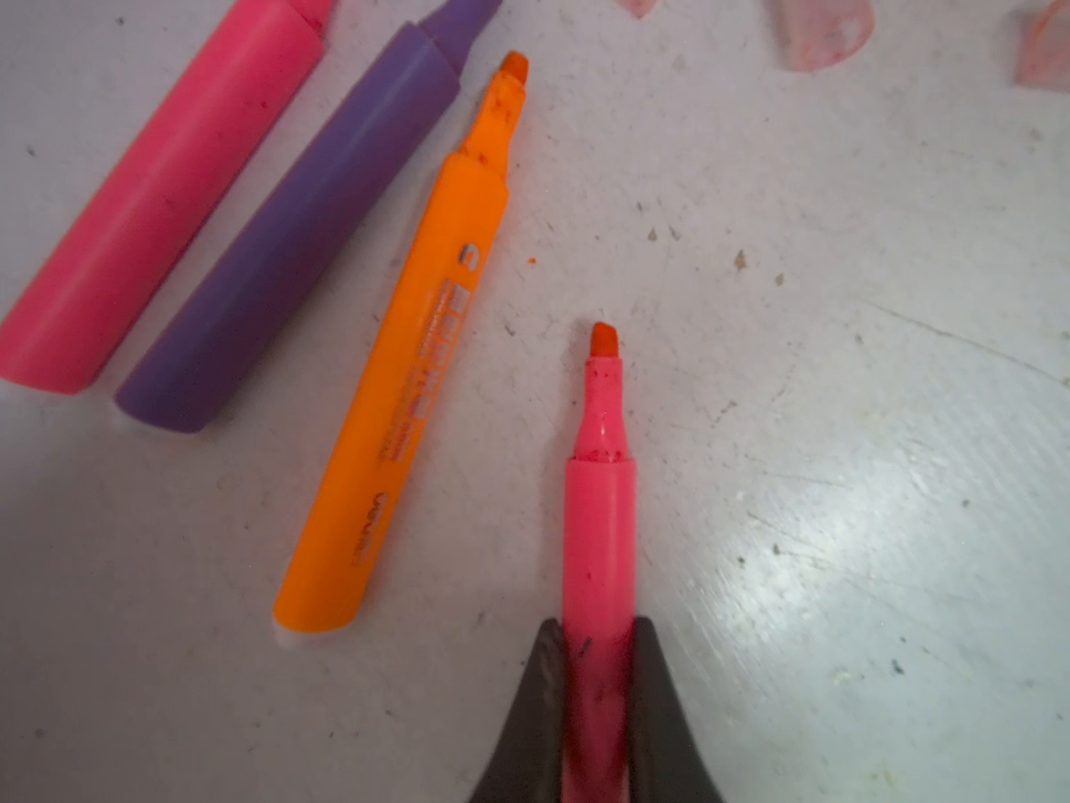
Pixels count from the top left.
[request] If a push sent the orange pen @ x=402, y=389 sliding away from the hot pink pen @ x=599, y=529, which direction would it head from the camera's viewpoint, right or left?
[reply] left
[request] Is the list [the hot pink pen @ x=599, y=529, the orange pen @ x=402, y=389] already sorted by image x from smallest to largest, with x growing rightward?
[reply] no
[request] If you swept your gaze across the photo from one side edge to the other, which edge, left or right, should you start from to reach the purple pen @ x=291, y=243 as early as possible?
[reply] left
